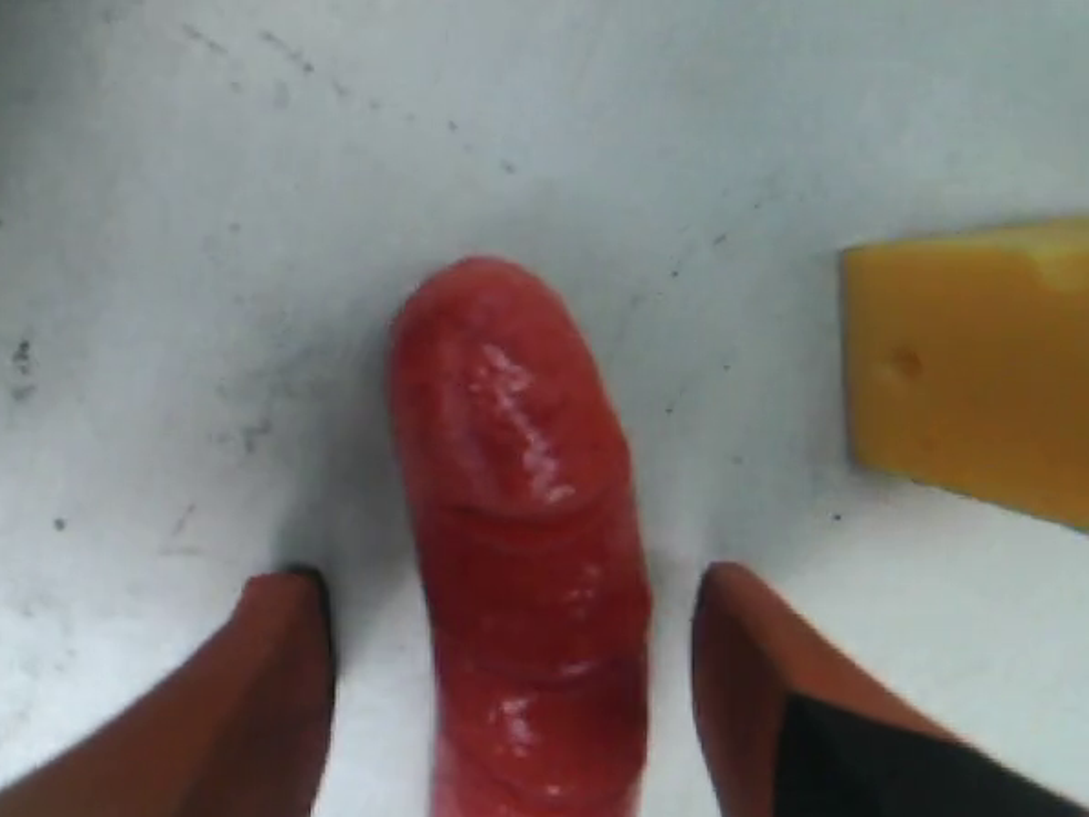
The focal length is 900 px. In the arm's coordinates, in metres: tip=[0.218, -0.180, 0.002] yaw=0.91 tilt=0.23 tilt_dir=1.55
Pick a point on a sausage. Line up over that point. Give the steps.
Sausage: at (523, 605)
Going straight down, the gripper lands at: (514, 638)
Gap right in the picture ≈ -0.003 m
Gap up in the picture ≈ 0.012 m
Picture right, in the arm's axes = (cos(yaw), sin(yaw)) = (cos(0.91), sin(0.91)) = (0.614, 0.790)
Picture up, in the arm's axes = (-sin(yaw), cos(yaw)) = (-0.790, 0.614)
Move = gap right × picture right + gap up × picture up = -0.003 × (0.614, 0.790) + 0.012 × (-0.790, 0.614) = (-0.011, 0.005) m
Target = tip + move = (0.218, -0.180) + (-0.011, 0.005) = (0.207, -0.175) m
Length of the move = √((-0.011)² + 0.005²) = 0.012 m
Lined up before moving (within 0.02 m)? 0.012 < 0.02, so yes
